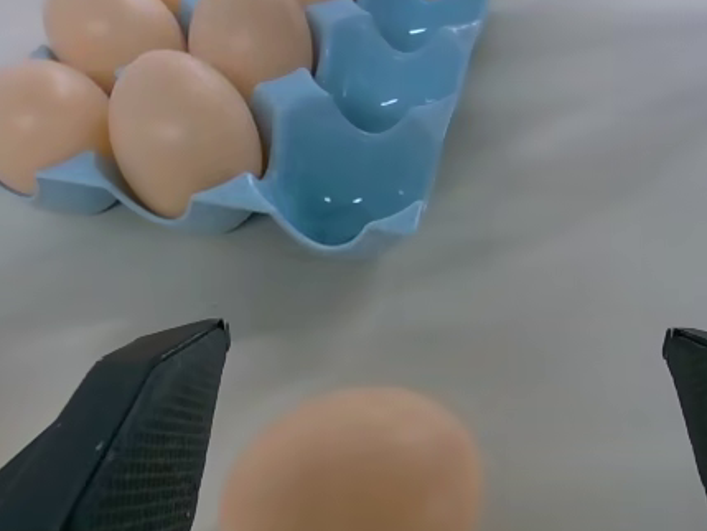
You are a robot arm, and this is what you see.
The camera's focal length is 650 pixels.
Depth estimate for the surface at (580, 142), please. In inches, please. A rough figure will do. Just the number.
9
which is deeper the surface at (450, 81) or the surface at (376, 525)
surface at (450, 81)
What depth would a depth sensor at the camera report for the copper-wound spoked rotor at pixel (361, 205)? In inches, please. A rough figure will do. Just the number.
No copper-wound spoked rotor visible.
